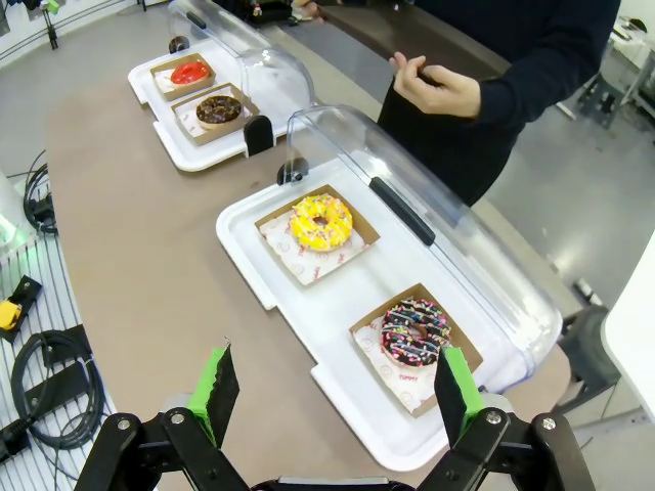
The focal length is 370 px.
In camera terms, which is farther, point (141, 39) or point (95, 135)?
point (141, 39)

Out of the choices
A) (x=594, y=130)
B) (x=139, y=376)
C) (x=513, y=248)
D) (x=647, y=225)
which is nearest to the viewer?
(x=139, y=376)

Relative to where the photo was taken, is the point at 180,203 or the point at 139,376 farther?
the point at 180,203

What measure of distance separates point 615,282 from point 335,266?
6.609 feet

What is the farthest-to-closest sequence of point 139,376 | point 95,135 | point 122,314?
point 95,135 → point 122,314 → point 139,376

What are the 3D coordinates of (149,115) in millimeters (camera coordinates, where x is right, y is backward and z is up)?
(-390, -713, 304)

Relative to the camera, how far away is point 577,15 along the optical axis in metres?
0.397

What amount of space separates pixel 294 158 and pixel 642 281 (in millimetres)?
784

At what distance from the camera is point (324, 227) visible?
0.548 metres

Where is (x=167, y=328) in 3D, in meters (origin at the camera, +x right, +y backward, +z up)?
(-0.225, -0.482, -0.106)

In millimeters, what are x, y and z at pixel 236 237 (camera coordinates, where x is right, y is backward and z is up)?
(-137, -550, 24)

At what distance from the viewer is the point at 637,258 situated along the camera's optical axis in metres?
1.808

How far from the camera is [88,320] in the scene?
0.472 m

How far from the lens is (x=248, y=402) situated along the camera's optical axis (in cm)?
44.2

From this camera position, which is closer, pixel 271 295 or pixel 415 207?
pixel 415 207

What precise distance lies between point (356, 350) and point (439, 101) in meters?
0.358

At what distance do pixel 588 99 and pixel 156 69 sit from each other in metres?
3.489

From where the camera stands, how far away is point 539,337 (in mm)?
328

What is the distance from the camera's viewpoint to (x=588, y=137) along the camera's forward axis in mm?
2445

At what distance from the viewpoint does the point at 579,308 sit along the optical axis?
154.7 cm

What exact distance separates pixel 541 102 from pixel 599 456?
5.430 feet

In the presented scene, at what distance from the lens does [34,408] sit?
49.0cm

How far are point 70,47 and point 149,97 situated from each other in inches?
109.78
